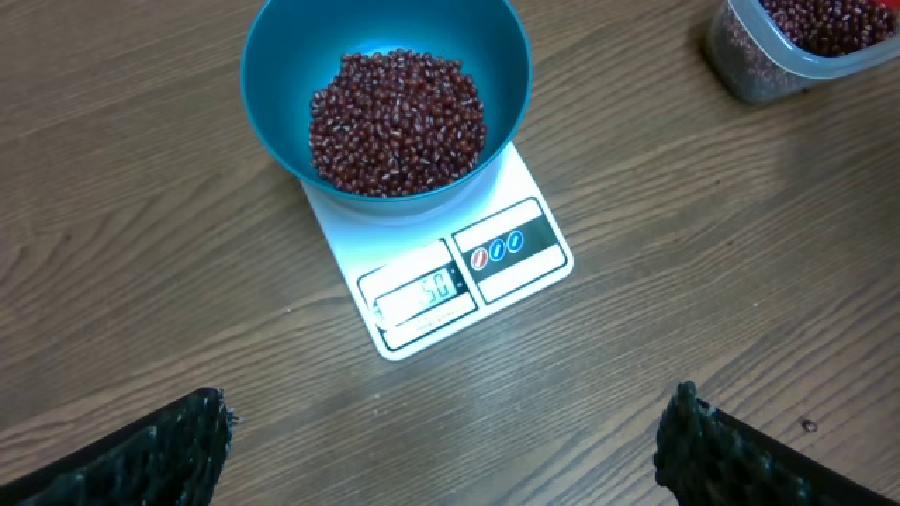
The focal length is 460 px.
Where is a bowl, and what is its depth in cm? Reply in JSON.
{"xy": [470, 30], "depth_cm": 30.9}
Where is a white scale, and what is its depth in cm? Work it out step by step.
Location: (442, 266)
Endpoints: (343, 276), (538, 188)
Apparent span = sqrt((538 - 343)^2 + (276 - 188)^2) = 214 px
Physical span ≈ 15.2 cm
Distance = focal length * physical span / apparent span = 460 * 15.2 / 214 = 32.7 cm
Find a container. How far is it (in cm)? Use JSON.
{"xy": [767, 69], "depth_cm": 32.9}
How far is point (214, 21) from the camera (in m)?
0.383
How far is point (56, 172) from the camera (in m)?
0.346
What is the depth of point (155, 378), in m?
0.312
